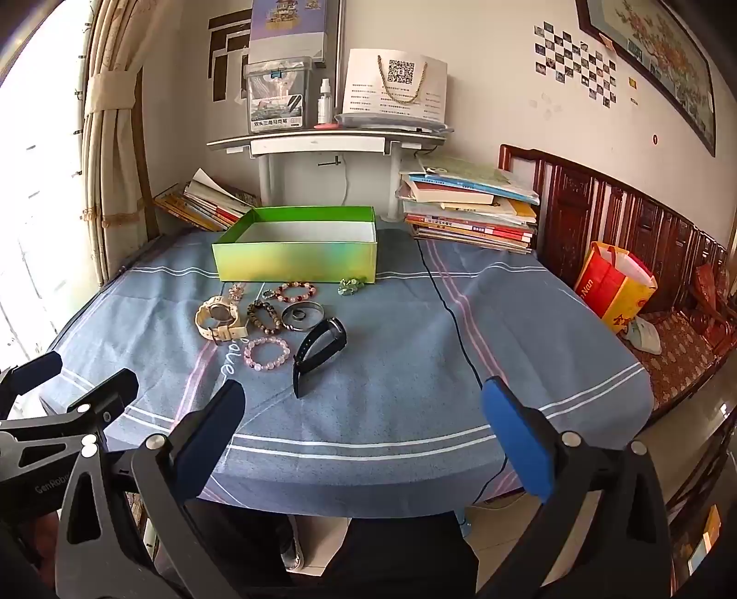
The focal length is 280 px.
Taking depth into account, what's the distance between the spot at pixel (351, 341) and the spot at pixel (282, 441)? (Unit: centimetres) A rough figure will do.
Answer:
16 centimetres
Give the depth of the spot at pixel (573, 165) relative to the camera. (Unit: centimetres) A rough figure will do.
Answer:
69 centimetres
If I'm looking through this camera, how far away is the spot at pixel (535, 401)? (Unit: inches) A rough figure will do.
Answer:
11 inches
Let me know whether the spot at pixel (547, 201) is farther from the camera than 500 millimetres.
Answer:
yes
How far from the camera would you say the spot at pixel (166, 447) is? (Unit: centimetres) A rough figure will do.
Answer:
6 centimetres
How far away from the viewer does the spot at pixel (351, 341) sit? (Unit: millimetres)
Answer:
356 millimetres
